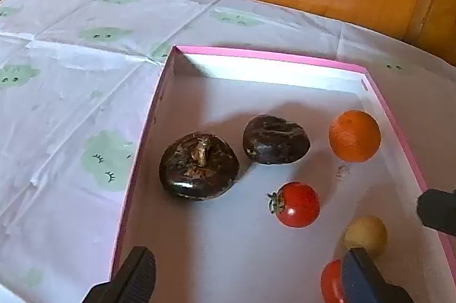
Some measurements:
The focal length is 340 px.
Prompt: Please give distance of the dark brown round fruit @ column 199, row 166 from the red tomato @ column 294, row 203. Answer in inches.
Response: 2.3 in

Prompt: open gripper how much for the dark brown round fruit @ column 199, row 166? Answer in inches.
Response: 1.9 in

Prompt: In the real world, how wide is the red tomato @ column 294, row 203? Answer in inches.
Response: 1.0 in

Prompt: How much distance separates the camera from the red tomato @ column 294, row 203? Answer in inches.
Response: 7.6 in

